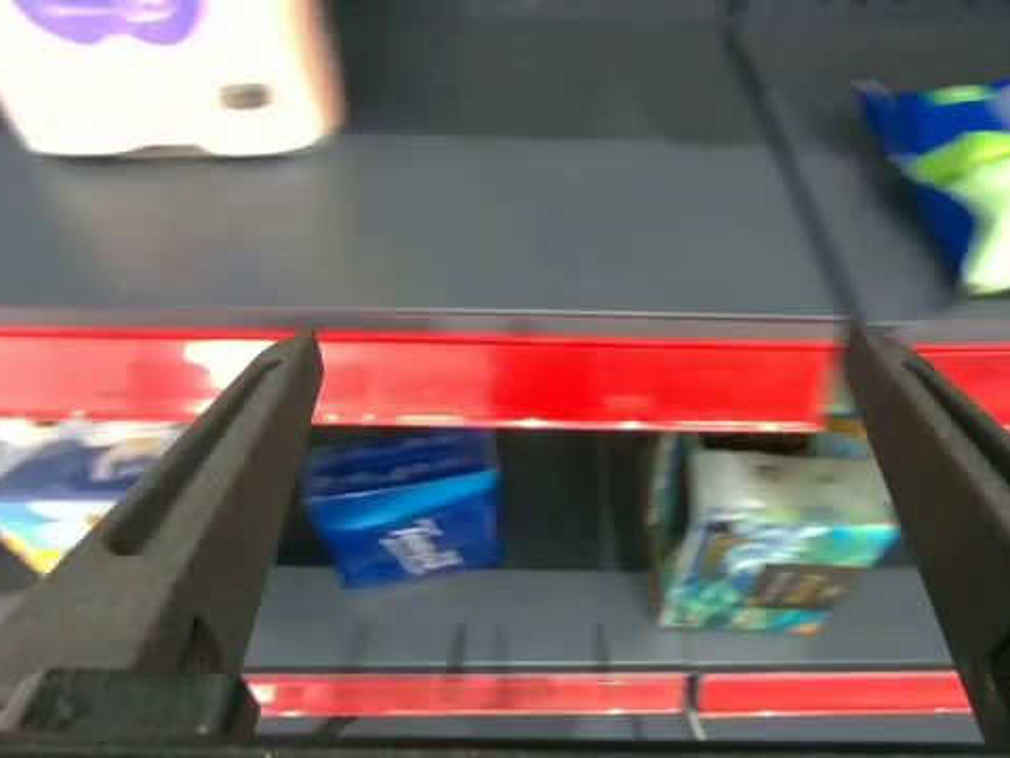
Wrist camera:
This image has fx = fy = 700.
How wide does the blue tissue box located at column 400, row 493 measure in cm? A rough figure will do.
around 14 centimeters

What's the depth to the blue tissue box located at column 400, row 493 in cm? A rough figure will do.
around 54 centimeters

